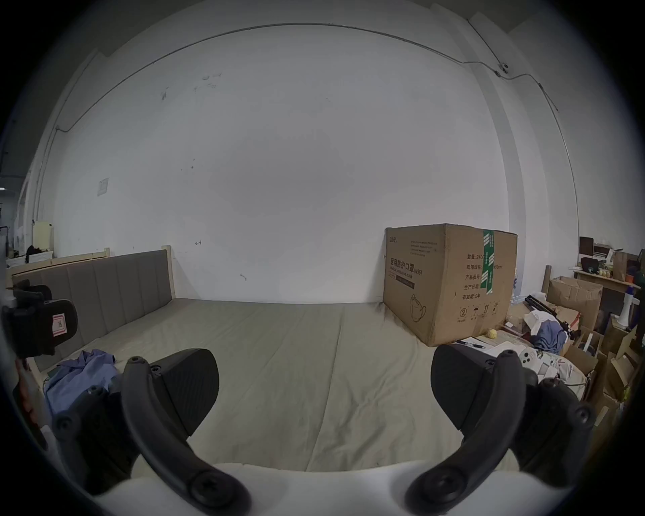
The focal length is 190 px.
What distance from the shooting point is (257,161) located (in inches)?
43.03

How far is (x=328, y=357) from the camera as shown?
2.038 ft

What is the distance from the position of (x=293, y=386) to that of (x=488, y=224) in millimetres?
1877

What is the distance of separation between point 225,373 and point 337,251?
3.008ft

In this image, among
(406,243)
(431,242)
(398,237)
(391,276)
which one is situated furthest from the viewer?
(391,276)

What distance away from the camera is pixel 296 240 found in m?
1.17

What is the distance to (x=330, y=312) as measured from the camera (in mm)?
1060

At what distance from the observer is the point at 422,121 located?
1114 millimetres

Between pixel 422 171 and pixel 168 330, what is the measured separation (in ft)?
5.93

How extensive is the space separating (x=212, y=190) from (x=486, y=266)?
1588 mm

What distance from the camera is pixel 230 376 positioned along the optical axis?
0.47m

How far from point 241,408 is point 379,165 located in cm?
140.5

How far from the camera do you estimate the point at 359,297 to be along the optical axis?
4.076ft

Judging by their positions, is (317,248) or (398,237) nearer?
(398,237)

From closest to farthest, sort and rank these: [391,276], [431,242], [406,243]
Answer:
[431,242] → [406,243] → [391,276]

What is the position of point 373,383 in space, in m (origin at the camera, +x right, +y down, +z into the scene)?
(0.149, 0.368, 0.472)

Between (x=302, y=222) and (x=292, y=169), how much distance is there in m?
0.35

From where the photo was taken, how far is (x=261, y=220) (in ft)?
3.75

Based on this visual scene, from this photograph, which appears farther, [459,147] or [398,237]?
[459,147]

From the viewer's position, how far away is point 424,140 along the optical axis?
113.8cm

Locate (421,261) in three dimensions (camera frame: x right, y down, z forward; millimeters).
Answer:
(440, 13, 778)

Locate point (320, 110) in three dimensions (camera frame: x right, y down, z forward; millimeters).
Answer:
(-14, -1032, 1075)

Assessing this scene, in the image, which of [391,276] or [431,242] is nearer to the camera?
[431,242]
